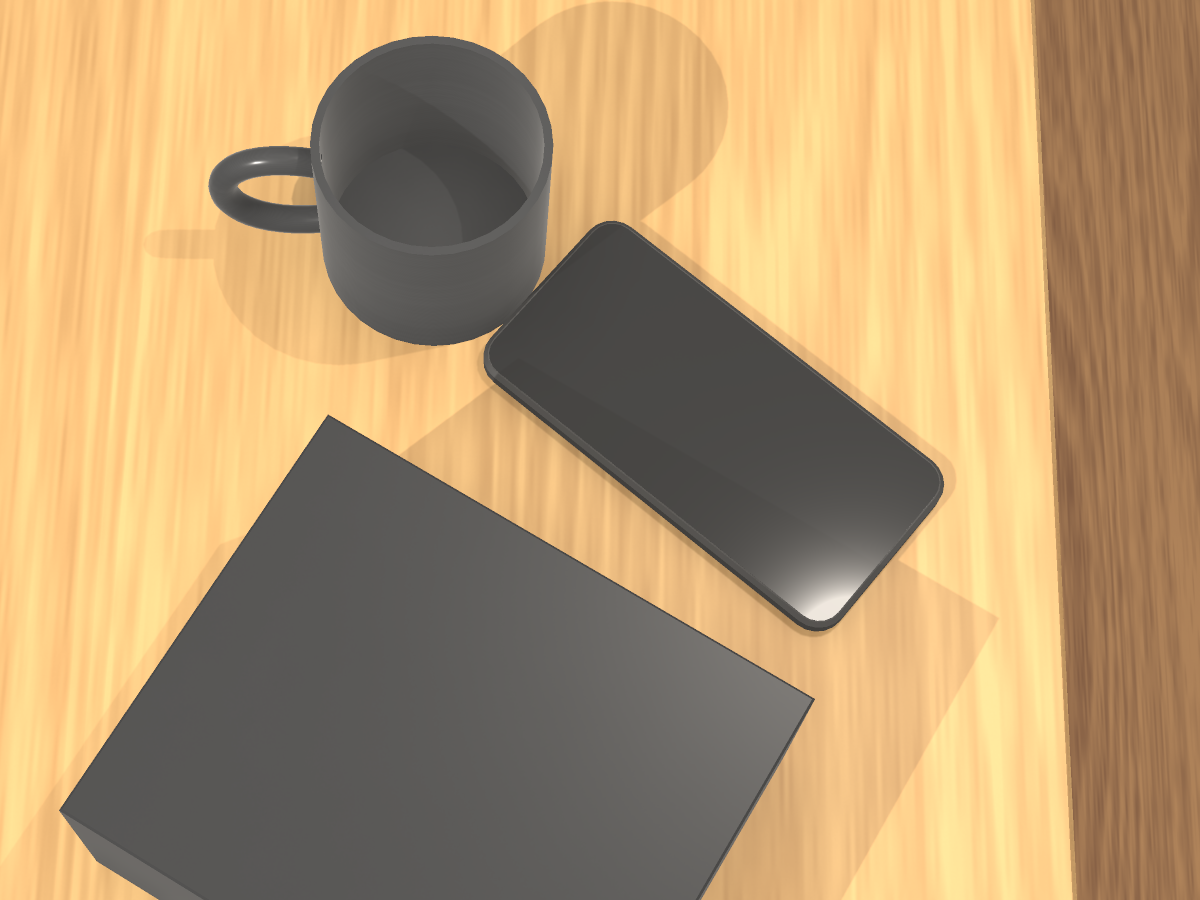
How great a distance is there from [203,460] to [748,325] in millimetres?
199

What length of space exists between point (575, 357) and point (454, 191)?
0.259ft

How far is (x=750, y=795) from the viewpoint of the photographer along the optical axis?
0.78m

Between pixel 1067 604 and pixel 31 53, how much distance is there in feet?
3.61

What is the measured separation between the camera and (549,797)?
777mm

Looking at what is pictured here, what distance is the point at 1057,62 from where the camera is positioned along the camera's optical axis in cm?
201.0

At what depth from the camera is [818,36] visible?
0.96 meters

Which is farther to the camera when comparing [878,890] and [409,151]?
[409,151]

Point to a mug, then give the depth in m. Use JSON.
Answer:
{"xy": [417, 181], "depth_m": 0.933}

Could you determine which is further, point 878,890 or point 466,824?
point 878,890

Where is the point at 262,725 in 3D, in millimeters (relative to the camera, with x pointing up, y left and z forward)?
(-84, 103, 779)

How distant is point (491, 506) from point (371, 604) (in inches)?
4.41

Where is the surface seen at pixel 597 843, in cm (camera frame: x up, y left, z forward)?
(-11.9, 0.1, 77.3)

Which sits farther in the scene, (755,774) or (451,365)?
(451,365)

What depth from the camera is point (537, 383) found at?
90.4cm

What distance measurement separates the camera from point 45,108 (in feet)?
3.08

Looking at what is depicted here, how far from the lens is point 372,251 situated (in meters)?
0.85

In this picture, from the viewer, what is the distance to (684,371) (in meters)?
0.91
